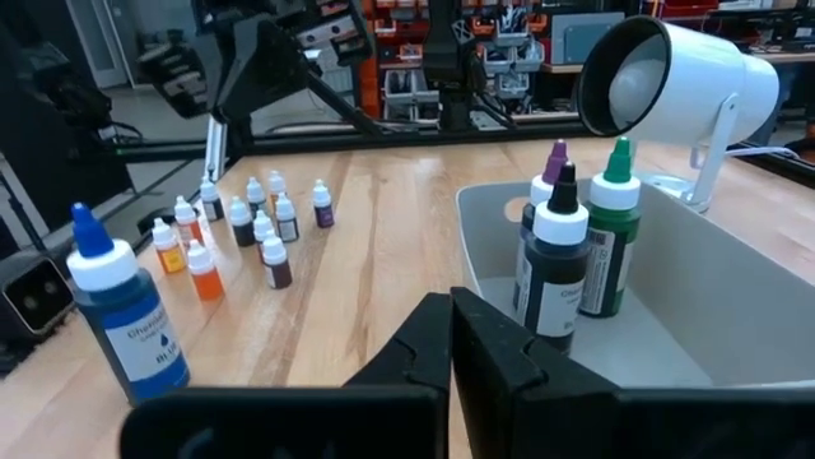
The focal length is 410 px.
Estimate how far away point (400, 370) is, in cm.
6.3
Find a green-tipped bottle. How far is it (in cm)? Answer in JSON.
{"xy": [615, 186], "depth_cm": 24.3}
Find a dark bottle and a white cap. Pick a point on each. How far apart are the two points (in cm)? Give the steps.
Dark bottle: at (555, 253), depth ≈ 21.7 cm
White cap: at (238, 211), depth ≈ 39.0 cm
Offset across the image ≈ 24.1 cm
Depth offset = 39.0 - 21.7 = 17.3 cm
Straight-line distance = sqrt(offset across the image^2 + depth offset^2) = sqrt(24.1^2 + 17.3^2) = 29.7 cm
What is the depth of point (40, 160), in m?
2.305
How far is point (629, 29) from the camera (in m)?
0.394
